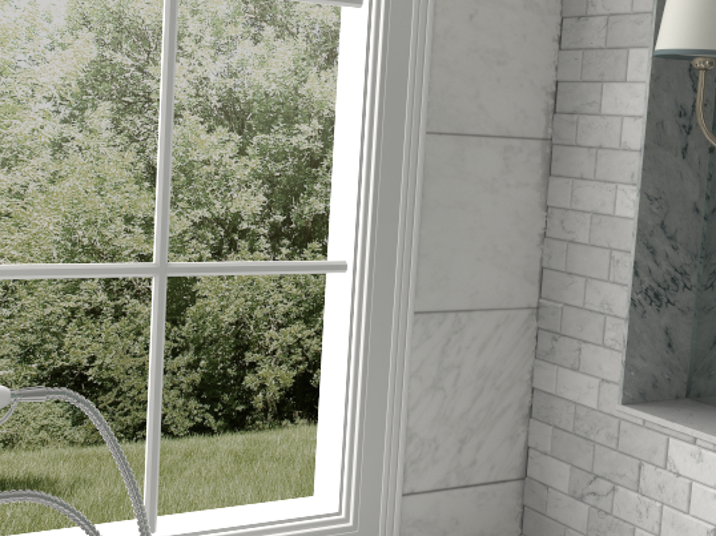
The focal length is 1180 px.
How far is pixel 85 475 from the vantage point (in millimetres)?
7511

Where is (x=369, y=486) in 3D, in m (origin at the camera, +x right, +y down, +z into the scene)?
(0.02, 0.45, 2.41)

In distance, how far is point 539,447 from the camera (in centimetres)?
258

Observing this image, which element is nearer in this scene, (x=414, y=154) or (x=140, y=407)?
(x=414, y=154)

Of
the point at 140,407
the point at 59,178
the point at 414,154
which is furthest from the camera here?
the point at 140,407

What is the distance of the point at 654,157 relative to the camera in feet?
7.58

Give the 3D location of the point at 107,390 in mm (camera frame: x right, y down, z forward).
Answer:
(-1594, 778, 7504)

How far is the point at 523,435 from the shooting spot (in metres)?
2.61

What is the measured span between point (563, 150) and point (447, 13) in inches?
15.5

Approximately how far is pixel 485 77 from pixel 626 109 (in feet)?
0.96

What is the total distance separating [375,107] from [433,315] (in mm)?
453

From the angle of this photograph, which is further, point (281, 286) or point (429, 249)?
point (281, 286)

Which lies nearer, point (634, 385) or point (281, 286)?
point (634, 385)

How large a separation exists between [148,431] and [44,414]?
5.40m

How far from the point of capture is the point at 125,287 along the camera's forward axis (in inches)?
294

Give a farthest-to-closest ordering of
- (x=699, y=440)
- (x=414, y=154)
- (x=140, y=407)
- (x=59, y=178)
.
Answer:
1. (x=140, y=407)
2. (x=59, y=178)
3. (x=414, y=154)
4. (x=699, y=440)

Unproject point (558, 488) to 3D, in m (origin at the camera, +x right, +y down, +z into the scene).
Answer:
(0.43, 0.47, 2.53)

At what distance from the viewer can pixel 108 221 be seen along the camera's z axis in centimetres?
735

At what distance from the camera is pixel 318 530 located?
7.74ft

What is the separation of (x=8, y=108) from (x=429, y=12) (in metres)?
5.13

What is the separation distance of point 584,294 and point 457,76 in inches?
20.6

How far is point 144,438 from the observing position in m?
7.68

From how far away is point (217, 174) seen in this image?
25.2ft
